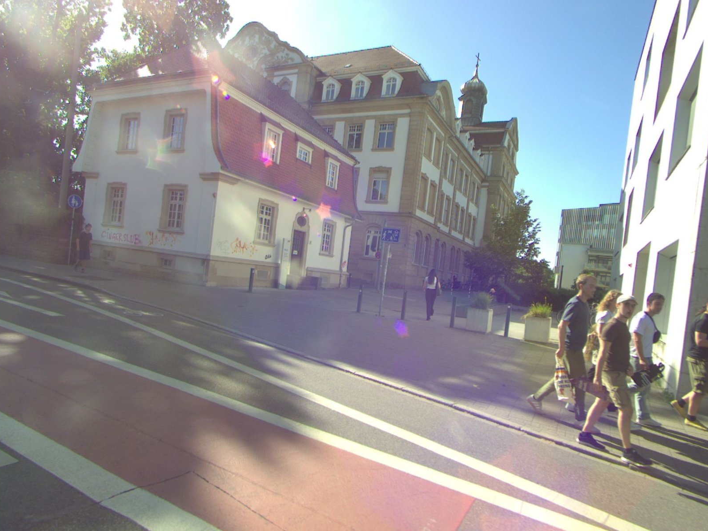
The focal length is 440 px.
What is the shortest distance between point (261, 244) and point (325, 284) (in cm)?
616

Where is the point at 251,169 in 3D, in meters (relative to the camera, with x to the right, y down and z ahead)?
(-4.34, -3.89, 18.37)

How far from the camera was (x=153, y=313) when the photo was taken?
10605 millimetres

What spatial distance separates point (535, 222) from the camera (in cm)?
2607

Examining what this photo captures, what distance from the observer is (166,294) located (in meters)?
14.2

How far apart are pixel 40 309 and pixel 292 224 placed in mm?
13353

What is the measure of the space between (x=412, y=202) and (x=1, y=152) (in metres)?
28.6

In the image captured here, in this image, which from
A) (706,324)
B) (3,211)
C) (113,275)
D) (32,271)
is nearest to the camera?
(706,324)

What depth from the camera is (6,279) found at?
45.2 feet

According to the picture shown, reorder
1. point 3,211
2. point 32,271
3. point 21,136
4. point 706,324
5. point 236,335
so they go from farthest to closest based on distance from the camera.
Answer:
point 21,136 → point 3,211 → point 32,271 → point 236,335 → point 706,324

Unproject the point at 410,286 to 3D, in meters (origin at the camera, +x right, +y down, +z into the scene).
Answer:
(4.75, 1.69, 36.96)

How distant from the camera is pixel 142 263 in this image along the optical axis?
1857 centimetres

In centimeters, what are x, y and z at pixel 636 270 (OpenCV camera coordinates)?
(961, 18, 1510)

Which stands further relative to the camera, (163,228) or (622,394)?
(163,228)

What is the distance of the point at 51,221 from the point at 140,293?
33.3ft

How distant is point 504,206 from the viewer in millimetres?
64857

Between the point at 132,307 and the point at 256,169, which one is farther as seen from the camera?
the point at 256,169

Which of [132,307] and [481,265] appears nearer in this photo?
[132,307]

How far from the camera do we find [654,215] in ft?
40.3

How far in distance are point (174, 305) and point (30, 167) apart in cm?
2033

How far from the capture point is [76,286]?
1411 centimetres

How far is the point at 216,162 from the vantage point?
16.5m

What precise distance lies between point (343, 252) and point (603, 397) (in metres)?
21.6
